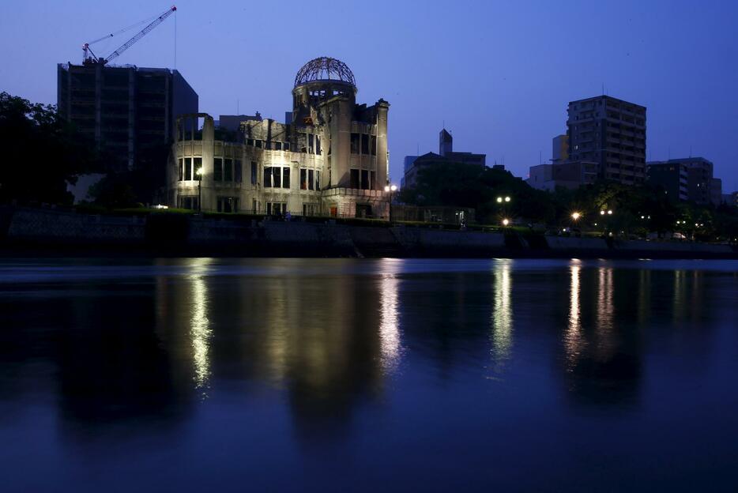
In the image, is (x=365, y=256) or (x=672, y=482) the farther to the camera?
(x=365, y=256)

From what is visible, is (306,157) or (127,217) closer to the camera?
(127,217)

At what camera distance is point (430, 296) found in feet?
47.8

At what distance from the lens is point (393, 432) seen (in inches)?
153

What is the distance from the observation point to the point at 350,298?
13.8 m

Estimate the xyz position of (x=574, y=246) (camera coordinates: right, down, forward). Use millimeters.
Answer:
(26992, 52, 77938)

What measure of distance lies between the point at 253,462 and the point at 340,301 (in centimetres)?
975

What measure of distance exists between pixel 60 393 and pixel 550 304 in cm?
1033

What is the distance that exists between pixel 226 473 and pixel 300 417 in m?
1.07

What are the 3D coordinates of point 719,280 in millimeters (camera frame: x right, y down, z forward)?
(14862, 1424, 25109)

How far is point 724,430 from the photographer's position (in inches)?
157

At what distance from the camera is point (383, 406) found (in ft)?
14.8

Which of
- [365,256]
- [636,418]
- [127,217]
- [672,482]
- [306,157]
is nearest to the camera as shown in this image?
[672,482]

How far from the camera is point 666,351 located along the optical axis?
23.4ft

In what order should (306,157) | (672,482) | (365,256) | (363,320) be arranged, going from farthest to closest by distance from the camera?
(306,157) > (365,256) > (363,320) > (672,482)

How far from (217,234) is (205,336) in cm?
4347

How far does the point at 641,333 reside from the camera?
28.4 ft

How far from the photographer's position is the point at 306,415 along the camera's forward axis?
428 centimetres

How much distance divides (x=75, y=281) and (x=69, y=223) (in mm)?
27772

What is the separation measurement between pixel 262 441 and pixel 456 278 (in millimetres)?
19450

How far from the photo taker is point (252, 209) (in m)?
69.4

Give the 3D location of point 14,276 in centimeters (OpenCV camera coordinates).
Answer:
(-1206, 101, 2014)

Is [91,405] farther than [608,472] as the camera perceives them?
Yes
